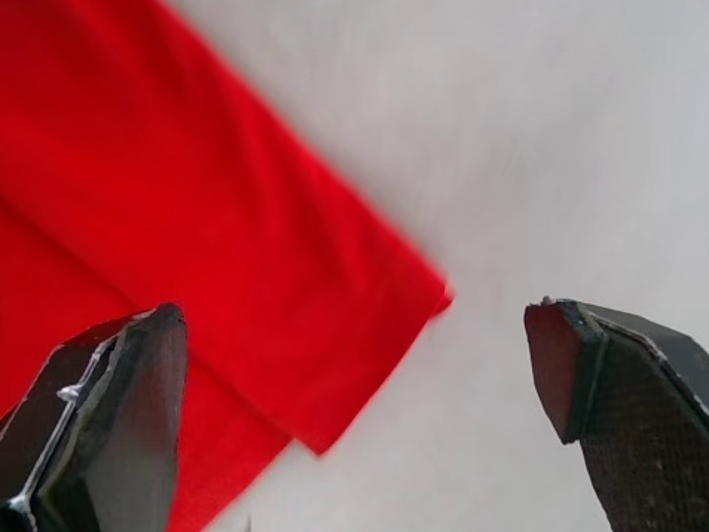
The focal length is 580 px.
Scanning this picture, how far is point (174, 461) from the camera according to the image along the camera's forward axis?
0.295 feet

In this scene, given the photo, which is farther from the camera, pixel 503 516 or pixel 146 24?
pixel 503 516

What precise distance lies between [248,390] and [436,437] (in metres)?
0.05

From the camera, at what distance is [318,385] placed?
0.15 m

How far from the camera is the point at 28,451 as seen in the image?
5.8 centimetres

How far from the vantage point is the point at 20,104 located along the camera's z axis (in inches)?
4.94

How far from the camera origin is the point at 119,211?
0.14 meters

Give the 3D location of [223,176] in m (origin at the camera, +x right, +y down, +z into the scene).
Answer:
(-0.033, -0.022, 0.142)

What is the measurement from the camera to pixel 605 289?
171mm

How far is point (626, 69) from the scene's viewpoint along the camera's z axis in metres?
0.16

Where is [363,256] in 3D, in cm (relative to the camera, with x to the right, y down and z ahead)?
(0.2, -0.3, 15.3)

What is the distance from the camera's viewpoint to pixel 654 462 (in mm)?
74

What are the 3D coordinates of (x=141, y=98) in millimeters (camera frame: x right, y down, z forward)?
(-50, -40, 133)

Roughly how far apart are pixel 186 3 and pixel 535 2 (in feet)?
0.29

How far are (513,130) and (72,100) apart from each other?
11.1 cm

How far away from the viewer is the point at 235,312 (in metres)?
0.15

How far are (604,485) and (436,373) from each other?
75 millimetres

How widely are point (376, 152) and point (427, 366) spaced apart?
0.06 metres
